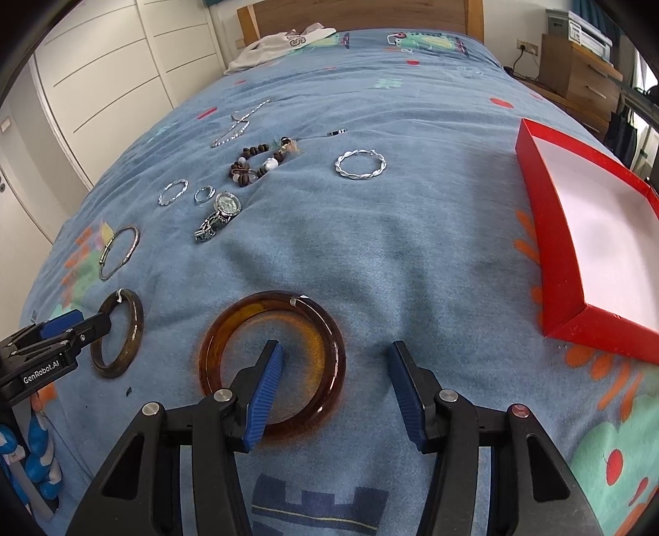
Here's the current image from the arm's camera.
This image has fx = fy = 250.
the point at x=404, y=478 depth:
79 mm
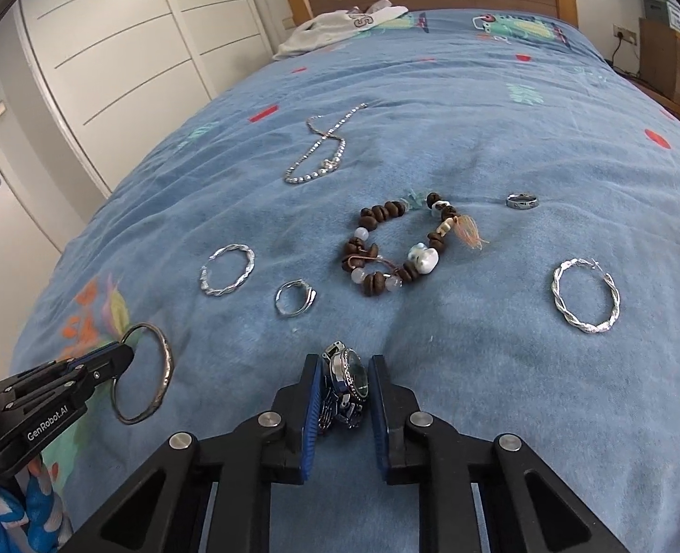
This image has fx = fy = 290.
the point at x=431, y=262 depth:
133 mm
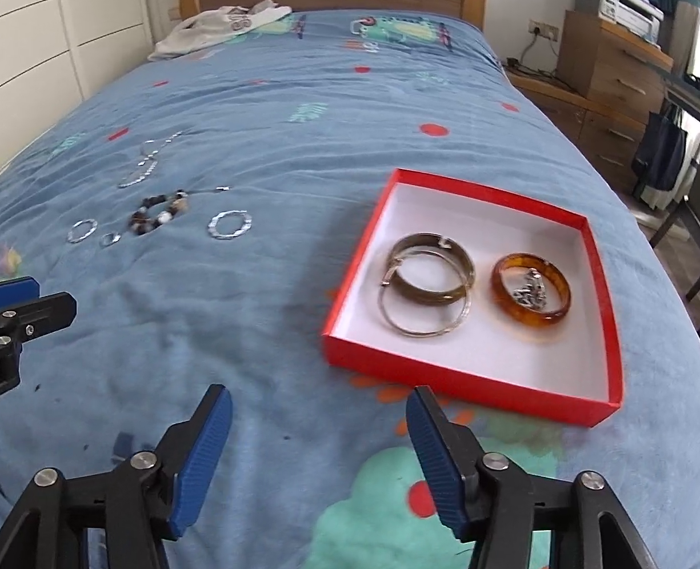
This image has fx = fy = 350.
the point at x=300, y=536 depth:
156 mm
